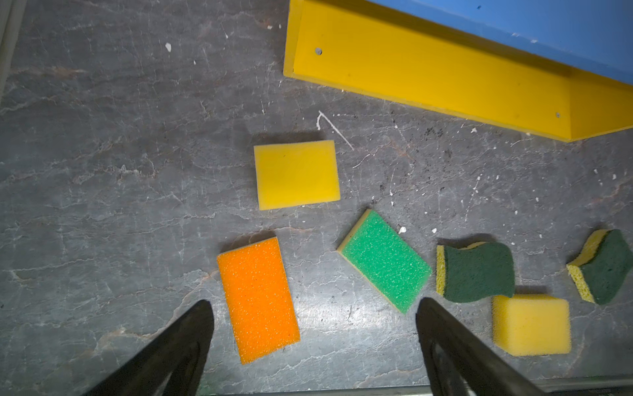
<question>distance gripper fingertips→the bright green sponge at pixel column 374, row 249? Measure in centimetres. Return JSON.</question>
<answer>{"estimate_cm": 20.6}</answer>
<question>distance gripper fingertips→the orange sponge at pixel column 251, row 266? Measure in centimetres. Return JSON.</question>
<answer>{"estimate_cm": 17.8}</answer>
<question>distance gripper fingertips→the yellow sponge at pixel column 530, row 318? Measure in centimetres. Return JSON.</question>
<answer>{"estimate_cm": 40.0}</answer>
